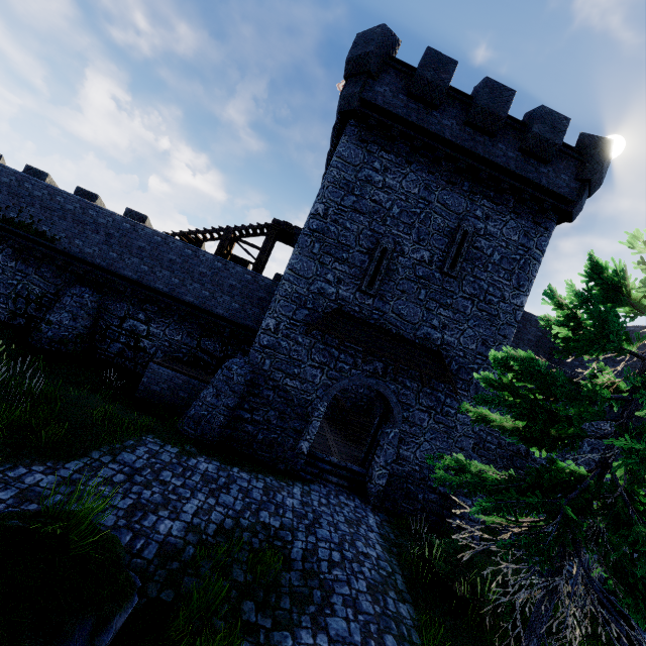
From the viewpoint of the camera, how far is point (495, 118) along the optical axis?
41.4 ft

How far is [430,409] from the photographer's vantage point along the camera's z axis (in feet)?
43.0

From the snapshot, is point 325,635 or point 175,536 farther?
point 175,536

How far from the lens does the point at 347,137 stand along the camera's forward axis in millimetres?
13047

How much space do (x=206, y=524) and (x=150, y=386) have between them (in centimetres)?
758

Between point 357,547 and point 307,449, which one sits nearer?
point 357,547

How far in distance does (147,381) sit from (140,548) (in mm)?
8285

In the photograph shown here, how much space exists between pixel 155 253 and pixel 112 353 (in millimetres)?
5191

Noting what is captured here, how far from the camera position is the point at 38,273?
595 inches

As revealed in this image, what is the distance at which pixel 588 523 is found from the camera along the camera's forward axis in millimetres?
5520

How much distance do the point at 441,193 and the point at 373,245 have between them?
3.63m

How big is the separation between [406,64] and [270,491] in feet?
53.8

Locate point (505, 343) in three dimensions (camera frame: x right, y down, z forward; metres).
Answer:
(7.60, 0.86, 13.47)

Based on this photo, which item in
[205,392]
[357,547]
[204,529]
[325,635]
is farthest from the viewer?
[205,392]

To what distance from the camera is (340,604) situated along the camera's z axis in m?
6.60

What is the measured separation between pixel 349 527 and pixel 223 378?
6526 mm

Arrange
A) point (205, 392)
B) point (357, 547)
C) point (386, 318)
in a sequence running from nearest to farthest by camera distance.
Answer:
1. point (357, 547)
2. point (205, 392)
3. point (386, 318)

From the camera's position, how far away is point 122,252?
49.3ft

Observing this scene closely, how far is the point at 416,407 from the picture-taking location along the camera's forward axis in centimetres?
1305

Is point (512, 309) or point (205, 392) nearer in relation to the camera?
point (205, 392)

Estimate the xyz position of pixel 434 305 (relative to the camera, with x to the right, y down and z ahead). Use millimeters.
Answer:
(4559, -722, 13203)

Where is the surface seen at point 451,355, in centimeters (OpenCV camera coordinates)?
(527, 134, 1323)

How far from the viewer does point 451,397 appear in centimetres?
1320
